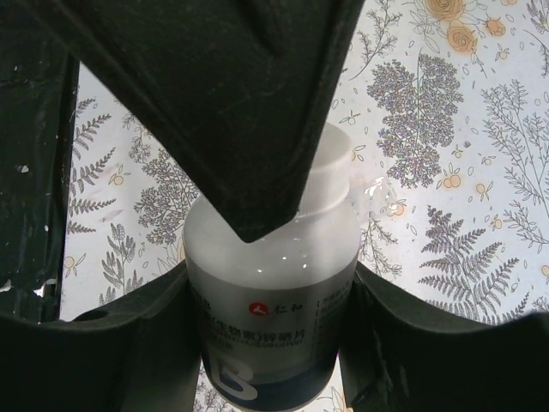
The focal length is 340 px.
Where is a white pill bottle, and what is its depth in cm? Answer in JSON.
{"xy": [273, 292], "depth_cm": 8.1}
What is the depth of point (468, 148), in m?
0.299
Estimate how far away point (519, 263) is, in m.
0.285
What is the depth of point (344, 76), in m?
0.301
